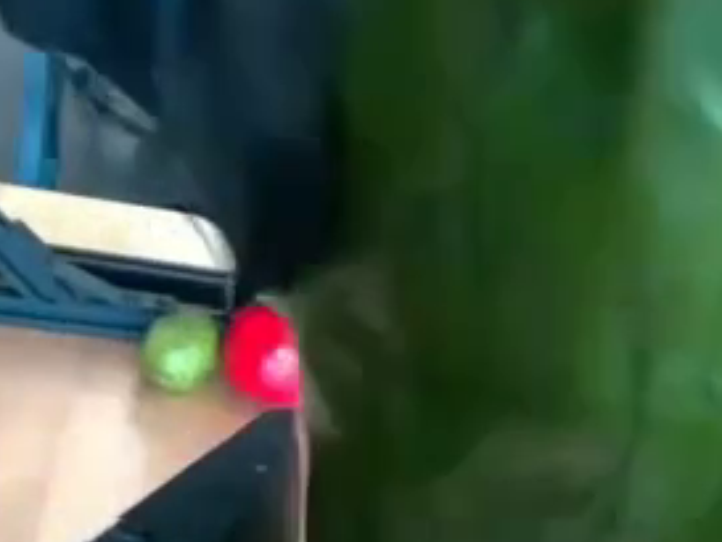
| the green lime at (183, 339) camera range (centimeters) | 51.6 |
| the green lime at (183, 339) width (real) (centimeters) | 4.3 |
